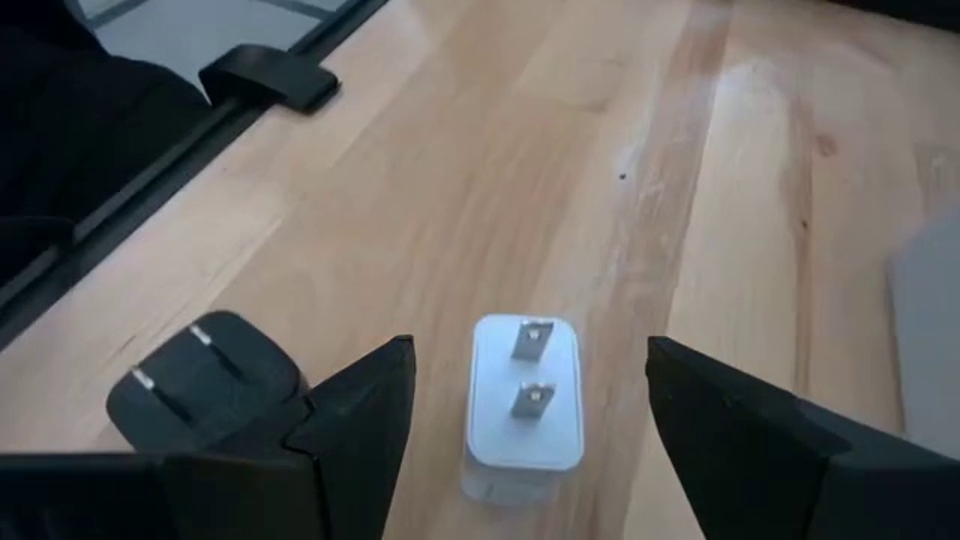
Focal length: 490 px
Operator: Suppose someone mistakenly exchanged the positions of the white plug located at (x=524, y=386) and the black cube located at (x=203, y=386). Would the black cube located at (x=203, y=386) end up on the left or right of the white plug located at (x=524, y=386) from this camera's view?
Robot: Right.
Operator: Leave the rightmost of the two items and take the other. Which one gets taken, the black cube located at (x=203, y=386) or the white plug located at (x=524, y=386)?
Robot: The black cube.
